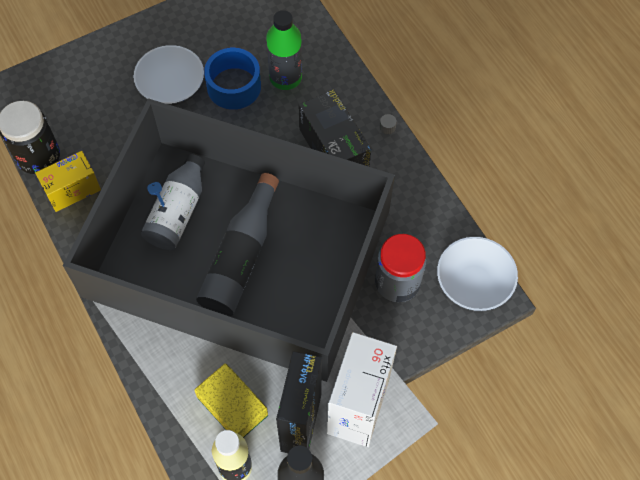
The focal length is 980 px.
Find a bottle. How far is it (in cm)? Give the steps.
Pixel: (176, 205)
Edge pixels: (156, 245), (197, 156)
Size in the image = √((197 − 156)² + (245 − 156)²) = 98 px
Actual size ≈ 15.7 cm
Depth = focal length × actual size ÷ size in the image = 980 × 15.7 ÷ 98 = 157.0 cm
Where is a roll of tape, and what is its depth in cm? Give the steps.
Pixel: (230, 62)
Edge pixels: (229, 48), (235, 109)
Size in the image = √((235 − 229)² + (109 − 48)²) = 61 px
Actual size ≈ 10.5 cm
Depth = focal length × actual size ÷ size in the image = 980 × 10.5 ÷ 61 = 168.7 cm
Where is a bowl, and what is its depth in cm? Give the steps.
Pixel: (477, 273)
Edge pixels: (450, 246), (505, 301)
Size in the image = √((505 − 450)² + (301 − 246)²) = 78 px
Actual size ≈ 12.1 cm
Depth = focal length × actual size ÷ size in the image = 980 × 12.1 ÷ 78 = 152.0 cm
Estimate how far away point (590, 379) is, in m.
2.09
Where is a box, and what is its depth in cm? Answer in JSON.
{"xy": [332, 129], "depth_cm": 154.2}
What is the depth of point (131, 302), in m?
1.43
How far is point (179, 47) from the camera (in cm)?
167.0
